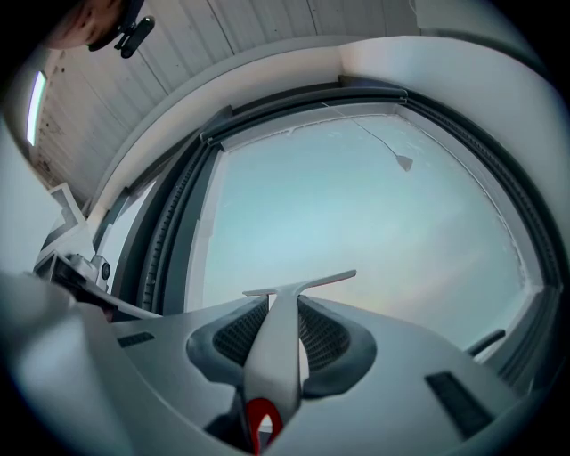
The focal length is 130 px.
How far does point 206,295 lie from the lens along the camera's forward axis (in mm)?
212

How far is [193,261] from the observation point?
0.255 metres

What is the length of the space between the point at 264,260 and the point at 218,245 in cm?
11.1

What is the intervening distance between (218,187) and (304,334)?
405mm

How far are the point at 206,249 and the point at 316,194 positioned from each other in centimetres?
25.4

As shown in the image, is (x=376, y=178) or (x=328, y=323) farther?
(x=376, y=178)

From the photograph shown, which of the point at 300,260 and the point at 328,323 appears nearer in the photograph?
the point at 328,323

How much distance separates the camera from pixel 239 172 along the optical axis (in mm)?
378

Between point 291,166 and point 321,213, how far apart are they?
6.46 inches

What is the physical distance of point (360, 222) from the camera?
20.3 centimetres

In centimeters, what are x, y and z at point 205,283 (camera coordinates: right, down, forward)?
(-14.6, 9.9, 22.4)

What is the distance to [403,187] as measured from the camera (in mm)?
208

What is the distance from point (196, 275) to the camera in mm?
236

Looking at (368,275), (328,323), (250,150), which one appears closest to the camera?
(328,323)

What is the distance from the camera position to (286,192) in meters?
0.279

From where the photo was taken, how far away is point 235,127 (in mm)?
391

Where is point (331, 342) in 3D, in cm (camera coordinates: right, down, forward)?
(2.7, 6.3, 6.1)

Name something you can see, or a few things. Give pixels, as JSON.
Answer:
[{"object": "white plastic T-shaped squeegee", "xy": [281, 349]}]
